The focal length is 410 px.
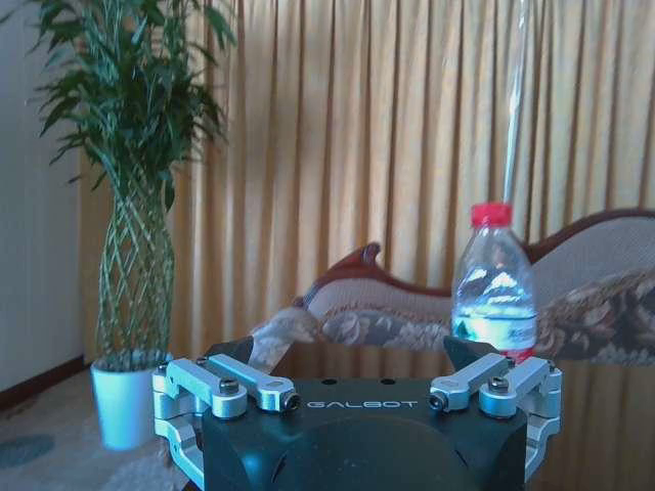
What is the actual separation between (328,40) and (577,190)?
160.7 cm

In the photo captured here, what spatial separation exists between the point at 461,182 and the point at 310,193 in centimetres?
84.0

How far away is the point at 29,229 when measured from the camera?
82.82 inches

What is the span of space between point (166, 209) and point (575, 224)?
180.7 cm

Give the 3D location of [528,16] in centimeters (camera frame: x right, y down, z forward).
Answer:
(104.9, -123.4, 210.1)

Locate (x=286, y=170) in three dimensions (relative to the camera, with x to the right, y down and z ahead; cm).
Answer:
(-25.0, -46.4, 232.0)

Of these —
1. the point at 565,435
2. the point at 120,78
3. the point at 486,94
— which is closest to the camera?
the point at 565,435

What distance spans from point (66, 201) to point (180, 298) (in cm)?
87.0

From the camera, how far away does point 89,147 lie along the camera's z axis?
167.6 cm

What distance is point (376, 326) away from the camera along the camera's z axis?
1.483m

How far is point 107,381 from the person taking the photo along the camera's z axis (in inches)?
64.86

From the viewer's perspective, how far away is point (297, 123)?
7.513 feet

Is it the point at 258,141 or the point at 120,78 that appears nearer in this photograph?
the point at 120,78

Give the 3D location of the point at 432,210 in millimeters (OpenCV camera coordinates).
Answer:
(571, -225, 2235)

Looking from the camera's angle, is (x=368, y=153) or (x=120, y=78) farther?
(x=368, y=153)

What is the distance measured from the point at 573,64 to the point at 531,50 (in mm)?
238

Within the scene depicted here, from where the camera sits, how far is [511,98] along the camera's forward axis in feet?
7.002

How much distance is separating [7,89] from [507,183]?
257.7cm

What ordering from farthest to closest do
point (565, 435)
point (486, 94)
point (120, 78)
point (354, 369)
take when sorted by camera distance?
point (486, 94) > point (120, 78) > point (354, 369) > point (565, 435)

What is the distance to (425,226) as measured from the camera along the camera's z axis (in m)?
2.252

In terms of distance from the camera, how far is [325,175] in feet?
7.578

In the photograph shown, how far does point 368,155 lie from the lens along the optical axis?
2272 millimetres

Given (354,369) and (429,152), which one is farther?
(429,152)
